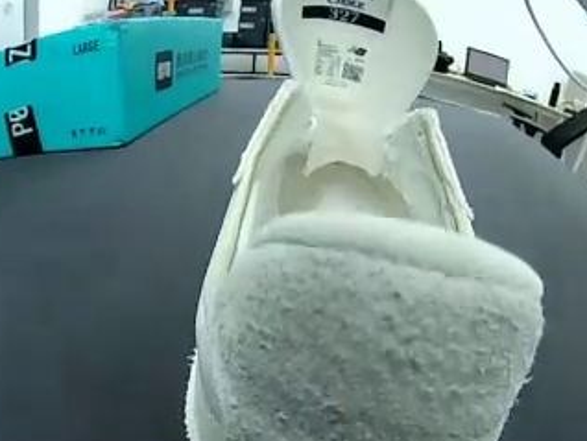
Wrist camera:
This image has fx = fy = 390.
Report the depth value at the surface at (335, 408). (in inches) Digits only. 2.2
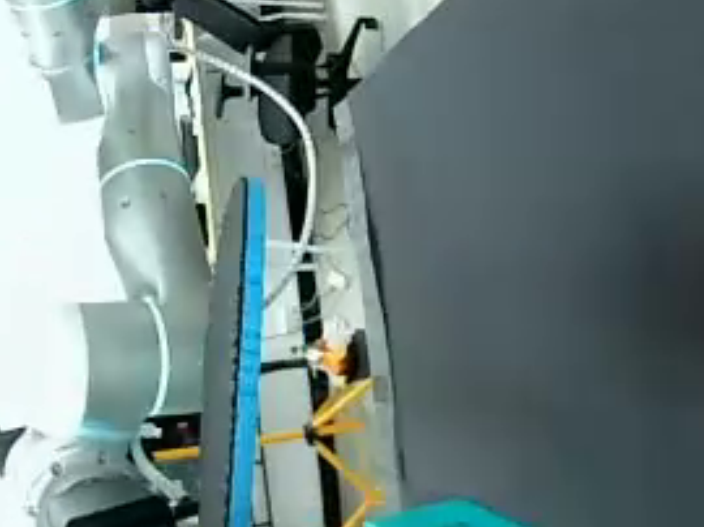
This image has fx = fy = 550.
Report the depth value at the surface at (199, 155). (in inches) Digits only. 106.2
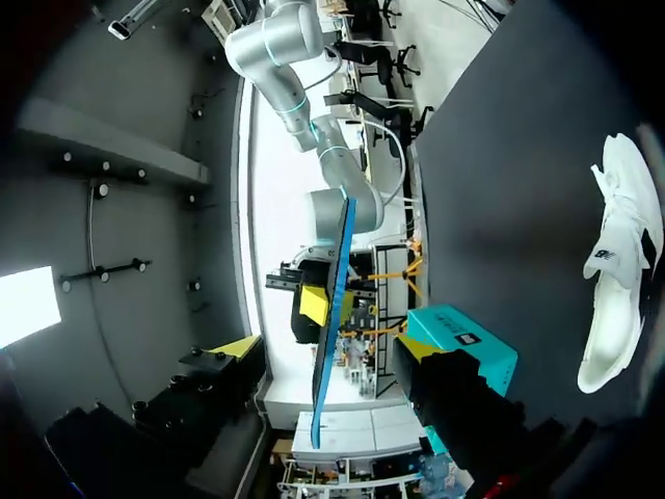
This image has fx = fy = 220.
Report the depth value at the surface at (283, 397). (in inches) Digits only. 119.6
